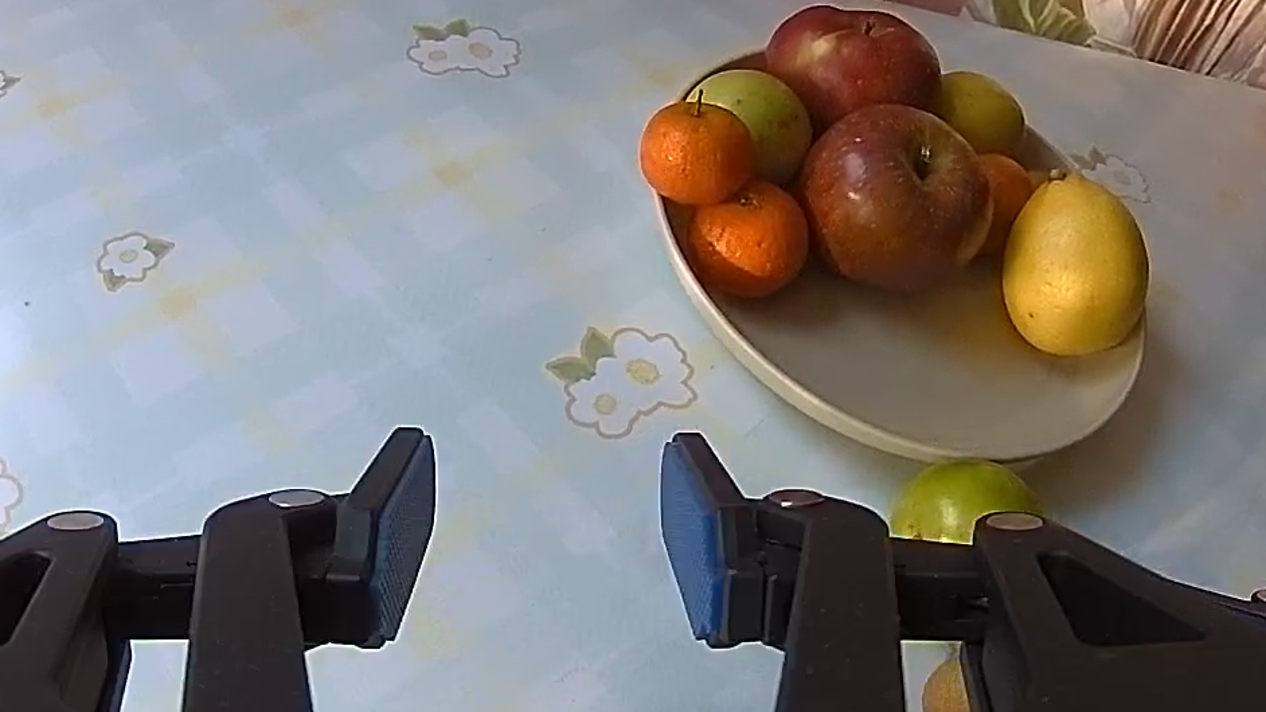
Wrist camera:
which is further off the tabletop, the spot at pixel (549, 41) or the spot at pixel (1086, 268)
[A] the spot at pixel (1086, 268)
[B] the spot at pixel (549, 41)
[A]

